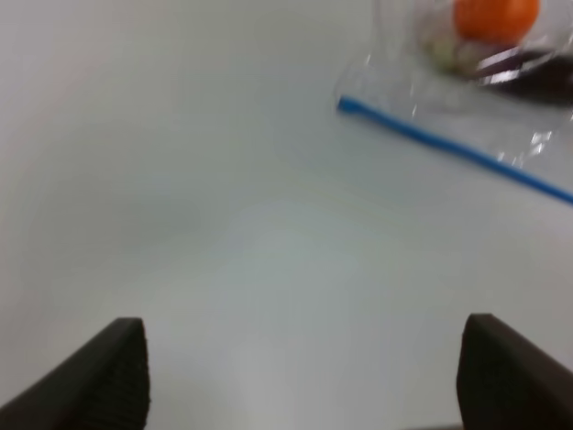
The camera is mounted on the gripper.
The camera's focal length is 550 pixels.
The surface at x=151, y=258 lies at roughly 41.0cm from the camera.
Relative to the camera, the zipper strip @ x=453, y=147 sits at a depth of 44.7cm.
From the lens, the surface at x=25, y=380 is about 37.8cm away.
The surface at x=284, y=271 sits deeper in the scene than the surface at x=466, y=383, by 29.0cm.
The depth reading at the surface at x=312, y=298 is 40.5cm.
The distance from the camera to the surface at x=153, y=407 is 37.9cm.
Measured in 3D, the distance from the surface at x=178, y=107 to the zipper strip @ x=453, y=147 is 22.2cm.
